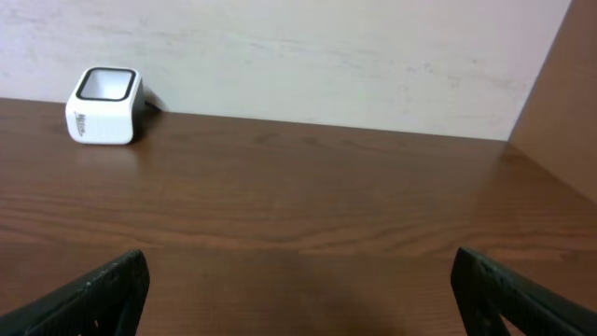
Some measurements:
I want to know the distance between the gripper fingertips and the white barcode scanner. (Unit: cm) No need to be exact. Leave out the unit.
Answer: 44
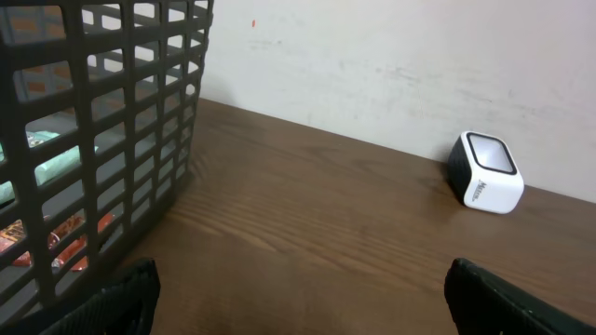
I want to know the distance between the gripper fingertips and the grey basket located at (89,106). (Unit: cm) No need to be exact. Leave out the unit.
Answer: 14
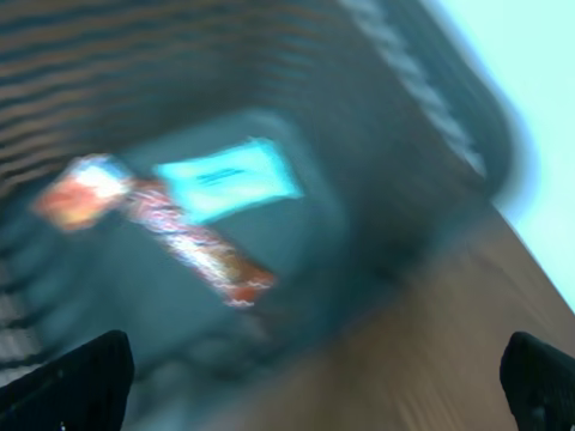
I want to know the distance between the gripper fingertips and the grey basket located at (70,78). (Unit: cm) No need to be exact. Leave out the unit.
Answer: 33
